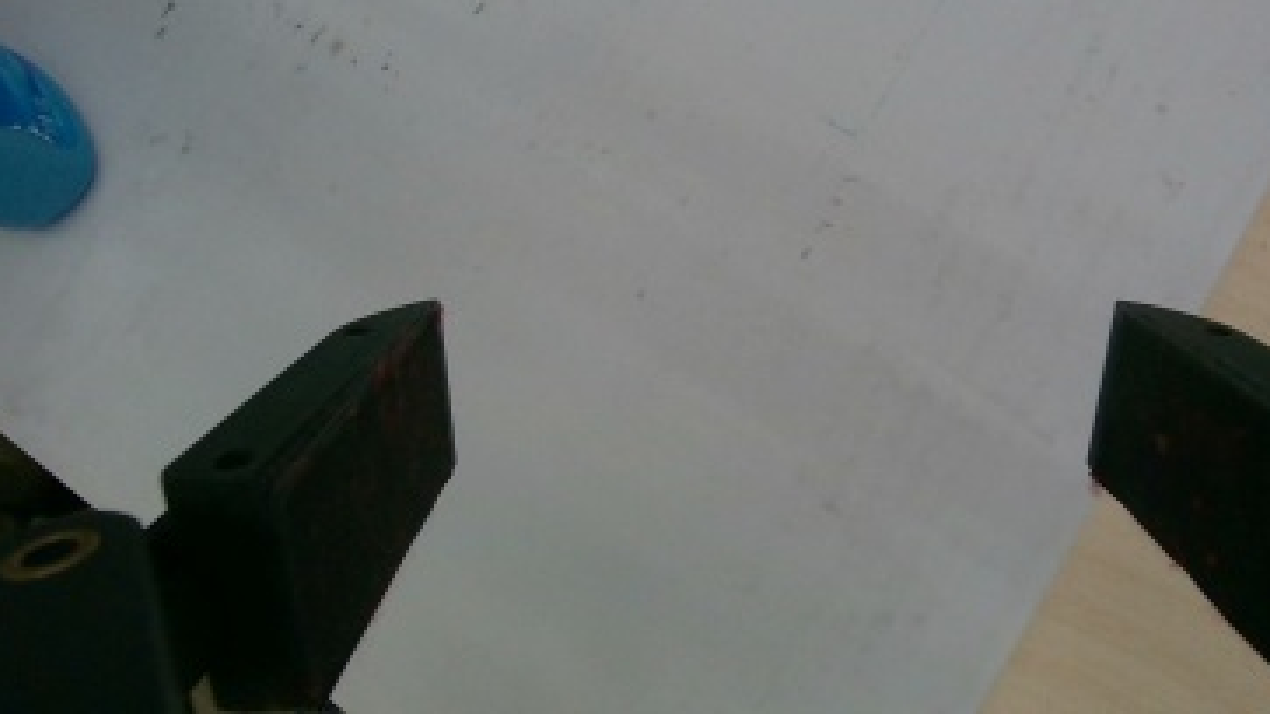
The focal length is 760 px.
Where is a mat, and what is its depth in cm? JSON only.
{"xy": [746, 225], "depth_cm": 24.0}
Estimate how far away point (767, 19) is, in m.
0.25
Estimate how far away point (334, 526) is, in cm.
7.0
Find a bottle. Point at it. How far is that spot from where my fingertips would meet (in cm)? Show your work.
Where the fingertips would meet: pixel (758, 338), depth ≈ 11.2 cm
Bottle: pixel (8, 131), depth ≈ 23.7 cm
Forward = object depth − fingertip depth = 23.7 − 11.2 = 12.5 cm
Right of the fingertips ≈ -22.5 cm
Down from the fingertips ≈ -5.7 cm
Distance = √(forward² + right² + down²) = √(12.5² + (-22.5)² + (-5.7)²) = 26.4 cm
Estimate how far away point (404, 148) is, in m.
0.26
